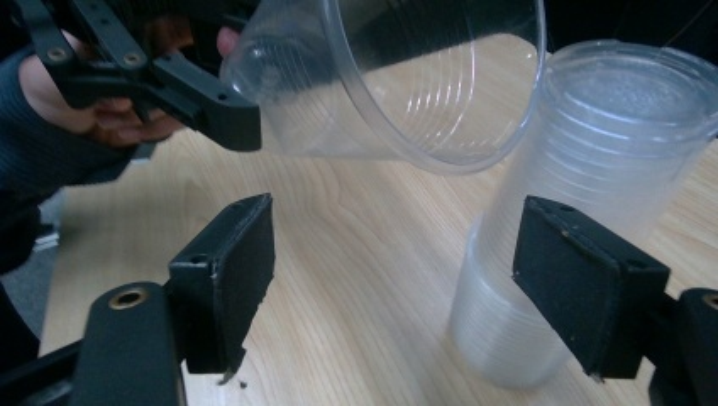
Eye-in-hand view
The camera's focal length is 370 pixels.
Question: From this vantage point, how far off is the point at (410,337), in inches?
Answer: 10 inches.

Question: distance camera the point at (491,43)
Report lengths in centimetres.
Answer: About 12 centimetres from the camera.

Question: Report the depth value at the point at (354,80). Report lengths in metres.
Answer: It's 0.07 metres away.

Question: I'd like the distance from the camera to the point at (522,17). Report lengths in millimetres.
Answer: The point at (522,17) sits about 108 millimetres away.

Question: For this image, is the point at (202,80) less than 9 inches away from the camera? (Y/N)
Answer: Y

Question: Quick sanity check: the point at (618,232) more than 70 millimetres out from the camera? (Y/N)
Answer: Y

